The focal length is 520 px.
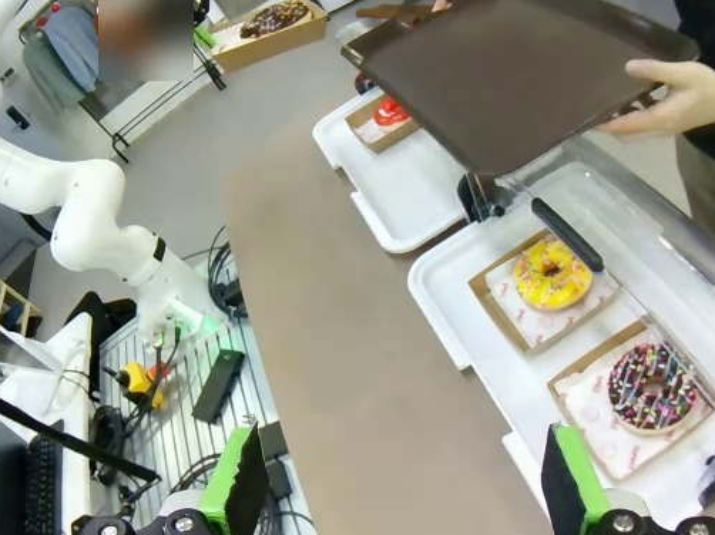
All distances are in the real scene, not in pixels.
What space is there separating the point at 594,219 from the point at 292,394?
444 mm

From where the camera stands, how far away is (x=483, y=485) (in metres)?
0.50

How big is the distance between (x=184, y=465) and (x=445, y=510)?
0.57 metres

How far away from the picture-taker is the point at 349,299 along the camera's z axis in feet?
2.42

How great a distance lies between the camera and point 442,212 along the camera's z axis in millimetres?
748

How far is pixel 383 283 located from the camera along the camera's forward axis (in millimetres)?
730

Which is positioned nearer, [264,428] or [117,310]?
[264,428]

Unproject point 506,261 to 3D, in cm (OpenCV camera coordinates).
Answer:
(18.4, -0.9, 62.4)

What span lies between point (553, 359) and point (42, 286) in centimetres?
401.5

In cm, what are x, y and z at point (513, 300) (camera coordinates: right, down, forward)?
(18.9, 4.0, 60.7)

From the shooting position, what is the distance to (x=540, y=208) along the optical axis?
42.7cm

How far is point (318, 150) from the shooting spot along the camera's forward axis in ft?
3.33

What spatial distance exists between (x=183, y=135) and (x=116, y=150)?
2.926 ft

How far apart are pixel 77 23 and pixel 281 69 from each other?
1.67 metres

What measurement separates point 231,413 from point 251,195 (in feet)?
1.42

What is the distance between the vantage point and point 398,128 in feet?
2.91

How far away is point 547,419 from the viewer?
501 millimetres

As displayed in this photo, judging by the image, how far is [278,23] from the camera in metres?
0.59

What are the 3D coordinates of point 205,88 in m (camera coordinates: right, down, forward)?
(-1.296, -1.527, 4.112)

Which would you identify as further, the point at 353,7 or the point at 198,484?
the point at 353,7

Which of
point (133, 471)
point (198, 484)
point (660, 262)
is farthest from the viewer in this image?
point (198, 484)

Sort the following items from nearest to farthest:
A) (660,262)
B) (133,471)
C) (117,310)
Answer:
(660,262)
(133,471)
(117,310)
